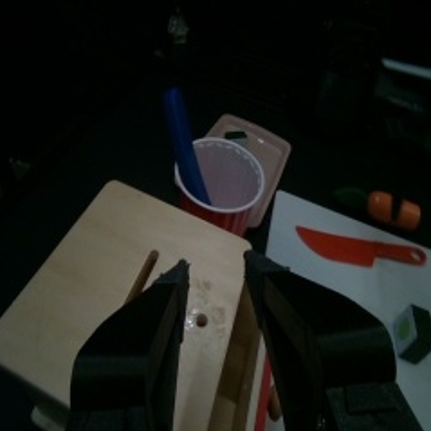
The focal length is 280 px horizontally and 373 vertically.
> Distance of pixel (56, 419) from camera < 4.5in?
no
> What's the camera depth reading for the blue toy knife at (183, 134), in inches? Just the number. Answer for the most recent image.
11.3
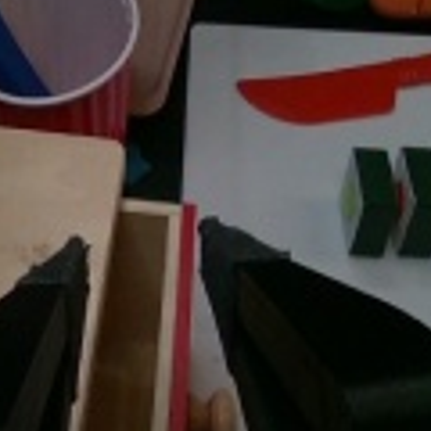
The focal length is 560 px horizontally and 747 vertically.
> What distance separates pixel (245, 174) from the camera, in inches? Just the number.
14.8
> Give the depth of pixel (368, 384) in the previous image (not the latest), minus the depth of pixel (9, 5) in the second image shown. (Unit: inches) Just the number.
-9.4
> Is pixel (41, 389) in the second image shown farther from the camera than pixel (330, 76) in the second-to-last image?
no
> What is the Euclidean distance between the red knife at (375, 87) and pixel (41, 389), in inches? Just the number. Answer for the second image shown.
14.9
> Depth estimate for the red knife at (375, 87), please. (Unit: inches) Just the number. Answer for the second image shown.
16.8
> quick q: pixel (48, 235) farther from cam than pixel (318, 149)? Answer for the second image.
no
